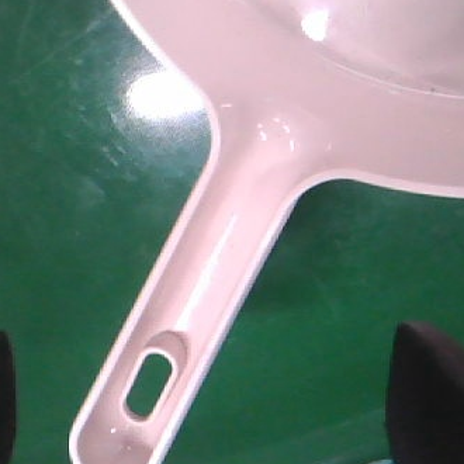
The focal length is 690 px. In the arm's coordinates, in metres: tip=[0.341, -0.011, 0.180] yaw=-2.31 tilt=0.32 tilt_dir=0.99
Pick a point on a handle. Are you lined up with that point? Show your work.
Handle: pixel (252, 182)
Spot straight below the gripper: (294, 186)
Offset right in the picture ~ -0.014 m
Offset up in the picture ~ -0.004 m
Picture right, in the arm's axes = (cos(yaw), sin(yaw)) = (cos(-2.31), sin(-2.31)) = (-0.674, -0.739)
Picture up, in the arm's axes = (-sin(yaw), cos(yaw)) = (0.739, -0.674)
Move = offset right * picture right + offset up * picture up = -0.014 * (-0.674, -0.739) + (-0.004) * (0.739, -0.674) = (0.006, 0.013) m
New position = tip + move = (0.341, -0.011) + (0.006, 0.013) = (0.347, 0.002) m
Length of the move = sqrt(0.006**2 + 0.013**2) = 0.014 m
Lined up (within 0.02 m)? 0.014 < 0.02, so yes
